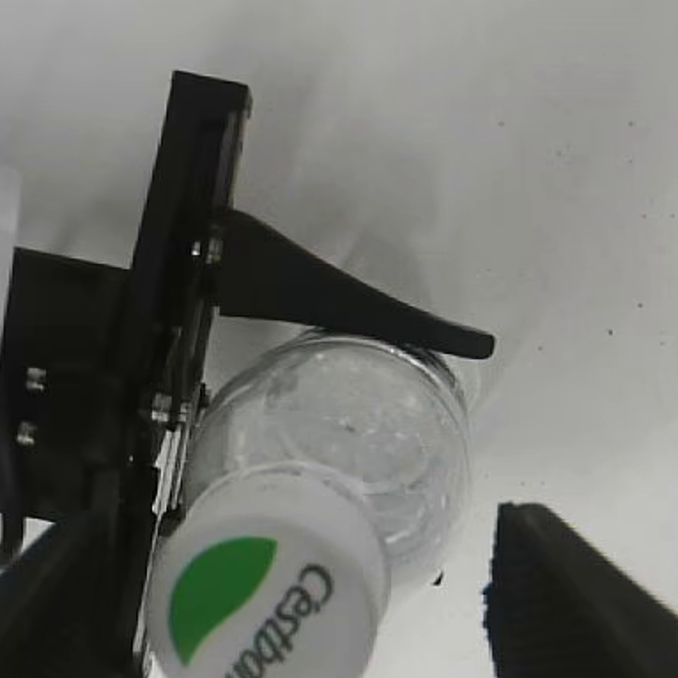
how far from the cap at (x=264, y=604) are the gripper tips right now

9 mm

